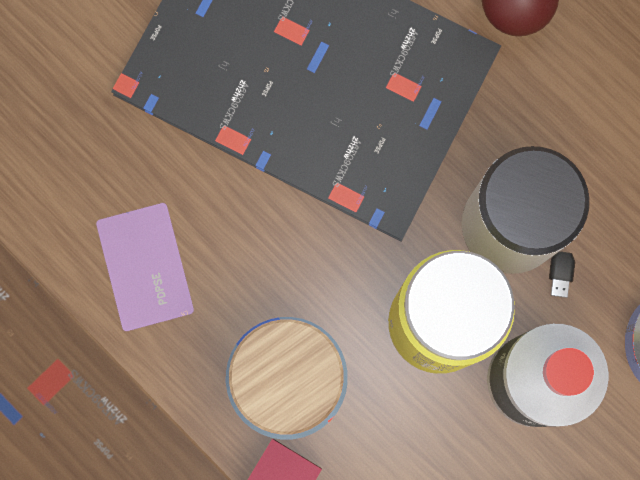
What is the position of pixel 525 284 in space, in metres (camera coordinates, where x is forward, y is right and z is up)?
(0.970, 0.153, -0.033)

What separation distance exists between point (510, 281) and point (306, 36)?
239mm

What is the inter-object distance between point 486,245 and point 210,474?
97.9 centimetres

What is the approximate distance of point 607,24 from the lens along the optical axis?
1.000 meters

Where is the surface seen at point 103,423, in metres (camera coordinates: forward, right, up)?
(1.801, -0.299, -0.253)

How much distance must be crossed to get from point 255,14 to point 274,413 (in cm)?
31.5

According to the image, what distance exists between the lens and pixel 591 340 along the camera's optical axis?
2.838 feet

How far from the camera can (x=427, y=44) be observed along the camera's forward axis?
98.6cm

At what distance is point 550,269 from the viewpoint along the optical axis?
3.167 ft

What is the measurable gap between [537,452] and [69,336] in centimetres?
100.4

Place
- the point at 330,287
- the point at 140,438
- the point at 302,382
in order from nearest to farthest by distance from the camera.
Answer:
the point at 302,382, the point at 330,287, the point at 140,438

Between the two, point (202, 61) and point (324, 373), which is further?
point (202, 61)

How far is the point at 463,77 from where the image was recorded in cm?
98.2

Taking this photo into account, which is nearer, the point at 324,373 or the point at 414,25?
the point at 324,373

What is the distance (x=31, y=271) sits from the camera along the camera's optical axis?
969 mm

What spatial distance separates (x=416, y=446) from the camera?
3.124 ft

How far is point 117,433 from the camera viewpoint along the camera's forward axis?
1.799 m
